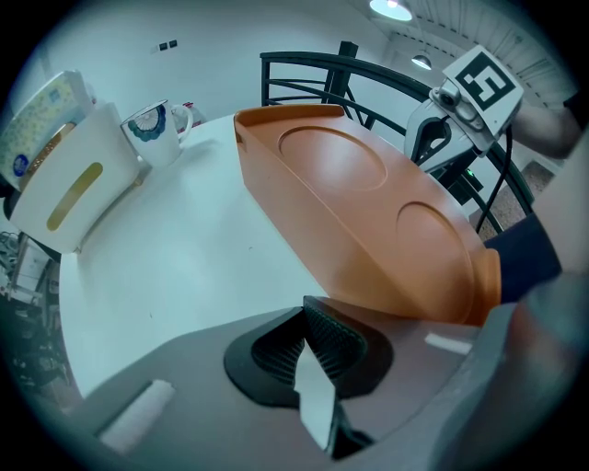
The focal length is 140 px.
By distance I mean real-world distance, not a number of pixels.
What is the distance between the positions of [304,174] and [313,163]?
1.4cm

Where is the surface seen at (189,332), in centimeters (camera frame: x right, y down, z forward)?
(-8.9, 8.3, 8.2)

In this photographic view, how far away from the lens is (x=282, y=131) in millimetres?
108

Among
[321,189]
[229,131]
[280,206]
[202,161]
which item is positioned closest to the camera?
[321,189]

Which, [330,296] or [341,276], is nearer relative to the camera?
[341,276]

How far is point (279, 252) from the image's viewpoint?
12.6 centimetres

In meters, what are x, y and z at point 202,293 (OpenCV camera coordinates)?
(-0.081, 0.053, 0.099)

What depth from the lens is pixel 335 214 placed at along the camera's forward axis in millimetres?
78

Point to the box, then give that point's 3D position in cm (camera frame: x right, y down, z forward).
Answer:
(368, 212), at (4.6, -1.2, 8.3)

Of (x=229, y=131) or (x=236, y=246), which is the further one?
(x=229, y=131)

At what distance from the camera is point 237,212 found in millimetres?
140

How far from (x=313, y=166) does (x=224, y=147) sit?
0.609ft

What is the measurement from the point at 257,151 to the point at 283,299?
0.418ft

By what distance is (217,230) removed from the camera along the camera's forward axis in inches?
5.02

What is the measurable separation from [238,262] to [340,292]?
3.59 inches

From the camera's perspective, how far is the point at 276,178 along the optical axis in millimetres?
106

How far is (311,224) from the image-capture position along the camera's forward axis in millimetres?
100

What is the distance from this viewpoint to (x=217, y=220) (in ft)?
0.43
